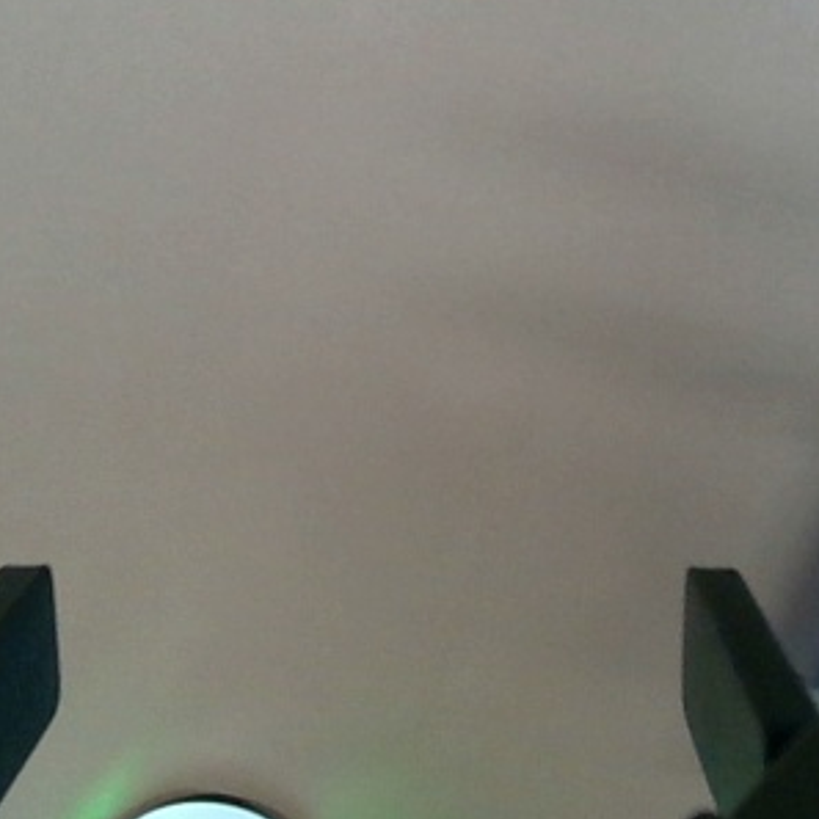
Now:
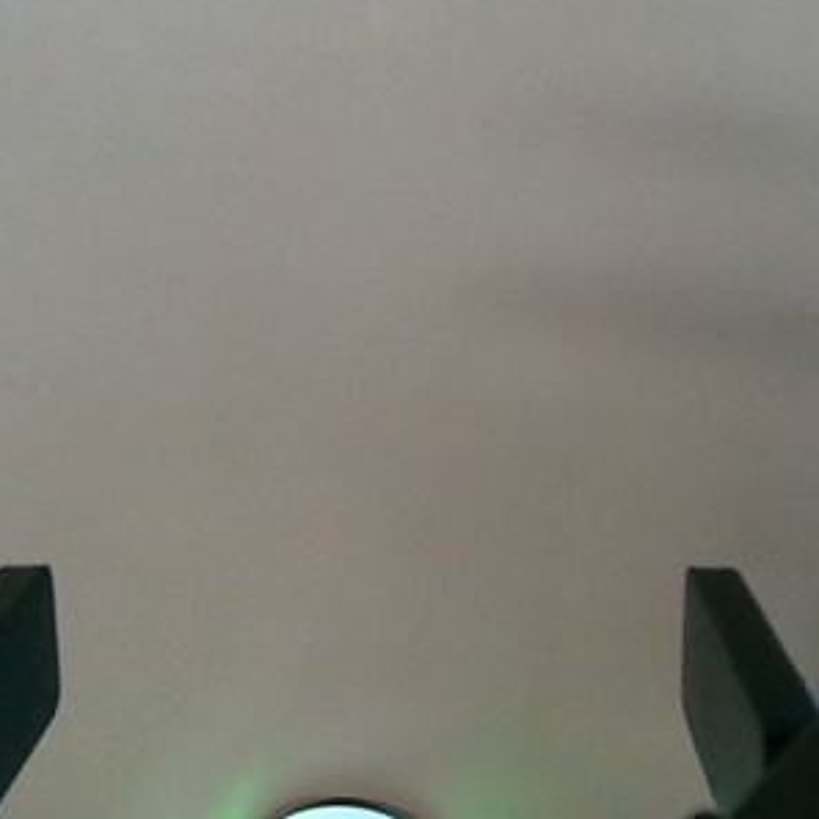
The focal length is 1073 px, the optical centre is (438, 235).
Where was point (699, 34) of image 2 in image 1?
[678, 78]
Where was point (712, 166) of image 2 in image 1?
[673, 211]
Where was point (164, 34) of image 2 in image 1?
[137, 1]
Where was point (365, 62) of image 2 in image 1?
[340, 58]
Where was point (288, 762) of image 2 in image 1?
[167, 753]
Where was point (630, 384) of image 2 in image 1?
[562, 416]
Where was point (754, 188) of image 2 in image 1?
[711, 238]
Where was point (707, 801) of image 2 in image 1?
on the gripper
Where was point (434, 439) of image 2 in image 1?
[359, 447]
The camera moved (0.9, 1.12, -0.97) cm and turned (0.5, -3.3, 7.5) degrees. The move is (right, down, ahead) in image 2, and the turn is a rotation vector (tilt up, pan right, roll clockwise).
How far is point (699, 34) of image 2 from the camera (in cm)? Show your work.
In image 1: (678, 78)
Lens distortion: small
With the camera's turn undone = (678, 78) rotated by (-0.5, 3.3, -7.5) degrees = (721, 51)
Parallax in x = 721 - 699 = 22 px
Pixels from centre = 721 - 438 = 283 px
Depth = (focal length · move right - pixels from centre · move ahead) / parallax = (1073 · 0.9 - 283 · (-0.97)) / 22 = (965.7 - (-274.51)) / 22 = 1240.21 / 22 = 56.4 cm
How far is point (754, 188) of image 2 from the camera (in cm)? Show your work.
In image 1: (711, 238)
Lens distortion: small
With the camera's turn undone = (711, 238) rotated by (-0.5, 3.3, -7.5) degrees = (776, 207)
Parallax in x = 776 - 754 = 22 px
Pixels from centre = 776 - 438 = 338 px
Depth = (focal length · move right - pixels from centre · move ahead) / parallax = (1073 · 0.9 - 338 · (-0.97)) / 22 = (965.7 - (-327.86)) / 22 = 1293.56 / 22 = 58.8 cm
